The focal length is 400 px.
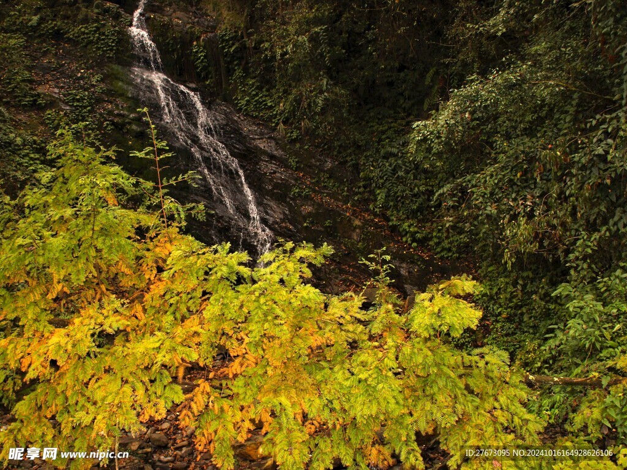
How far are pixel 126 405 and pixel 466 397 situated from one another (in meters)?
2.32

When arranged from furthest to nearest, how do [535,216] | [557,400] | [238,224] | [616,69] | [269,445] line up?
[238,224] → [535,216] → [616,69] → [557,400] → [269,445]

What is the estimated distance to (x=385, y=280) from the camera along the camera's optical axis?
4640 mm

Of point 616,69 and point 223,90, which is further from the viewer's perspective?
point 223,90

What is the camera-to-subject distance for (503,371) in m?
2.89

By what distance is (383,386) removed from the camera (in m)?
2.57

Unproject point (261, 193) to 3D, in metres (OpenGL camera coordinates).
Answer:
(-1.57, 1.26, -12.05)

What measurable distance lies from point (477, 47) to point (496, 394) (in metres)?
10.2

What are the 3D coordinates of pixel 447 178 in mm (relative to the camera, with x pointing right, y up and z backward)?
(3846, 1633, -11356)

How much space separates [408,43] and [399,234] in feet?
20.3

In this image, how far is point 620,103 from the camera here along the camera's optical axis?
20.4 feet

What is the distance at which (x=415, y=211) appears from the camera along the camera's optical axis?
38.8 feet

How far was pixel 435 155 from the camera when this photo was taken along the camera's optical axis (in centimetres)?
989

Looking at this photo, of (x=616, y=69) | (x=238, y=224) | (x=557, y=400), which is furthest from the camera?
(x=238, y=224)

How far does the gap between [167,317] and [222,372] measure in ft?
4.84

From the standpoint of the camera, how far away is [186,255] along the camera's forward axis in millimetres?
3108

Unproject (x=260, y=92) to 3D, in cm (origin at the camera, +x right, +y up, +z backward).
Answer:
(-196, 528, -1470)

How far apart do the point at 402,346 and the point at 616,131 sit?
230 inches

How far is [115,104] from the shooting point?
1222 cm

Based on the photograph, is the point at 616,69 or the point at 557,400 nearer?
the point at 557,400

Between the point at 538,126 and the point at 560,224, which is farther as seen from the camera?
the point at 538,126

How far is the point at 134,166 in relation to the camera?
11.1 m

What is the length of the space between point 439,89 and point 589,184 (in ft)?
22.9
